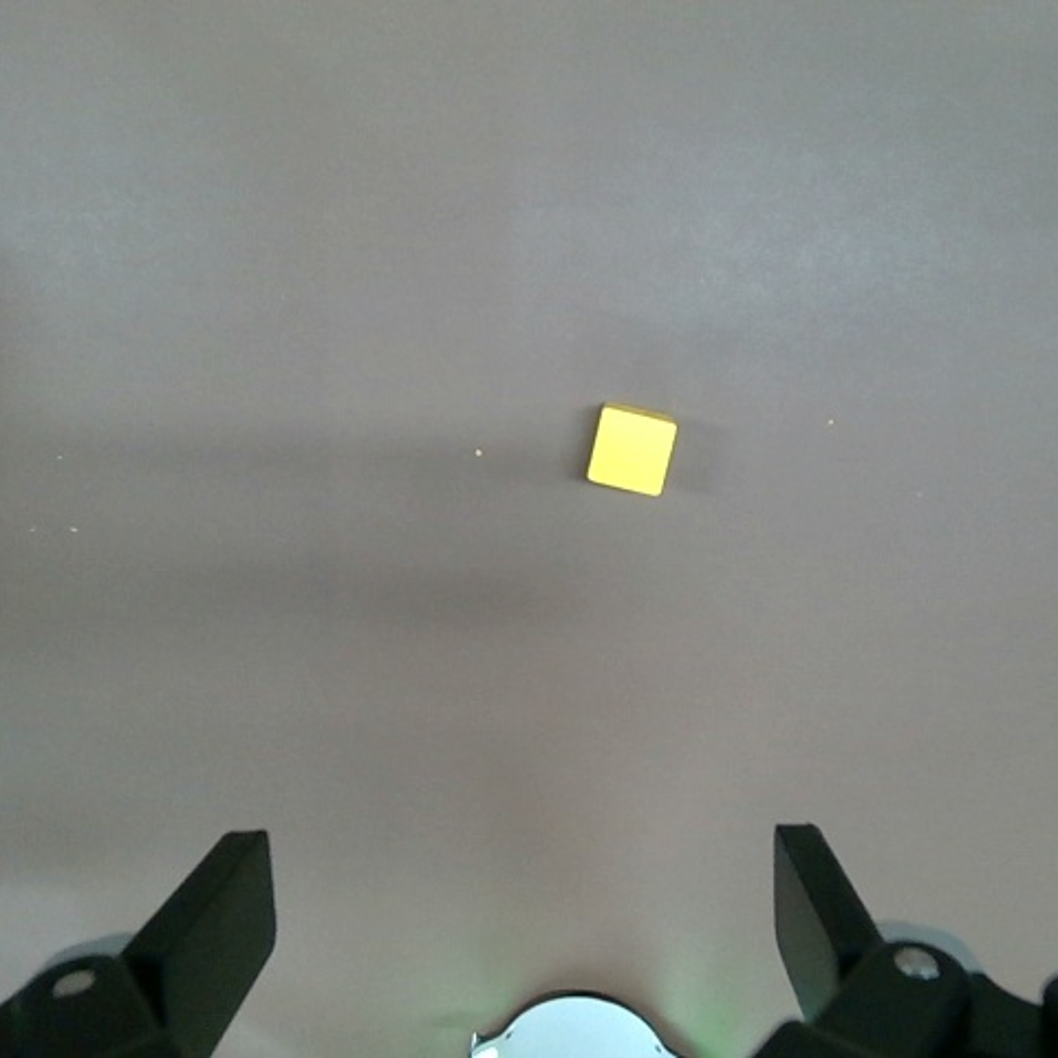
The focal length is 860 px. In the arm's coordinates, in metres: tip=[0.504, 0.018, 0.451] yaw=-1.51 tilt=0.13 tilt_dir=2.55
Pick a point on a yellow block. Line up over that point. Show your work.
Yellow block: at (631, 452)
Spot straight below the gripper: (606, 488)
Offset right in the image ≈ 0.016 m
Offset up in the image ≈ 0.024 m
Image right, in the arm's axes = (cos(yaw), sin(yaw)) = (cos(-1.51), sin(-1.51)) = (0.061, -0.998)
Image up, in the arm's axes = (-sin(yaw), cos(yaw)) = (0.998, 0.061)
Move = offset right × image right + offset up × image up = 0.016 × (0.061, -0.998) + 0.024 × (0.998, 0.061) = (0.025, -0.015) m
Target = tip + move = (0.504, 0.018) + (0.025, -0.015) = (0.529, 0.003) m
Length of the move = √(0.025² + (-0.015)²) = 0.029 m
Lined up before the move (within 0.02 m)? 0.029 ≥ 0.02, so no
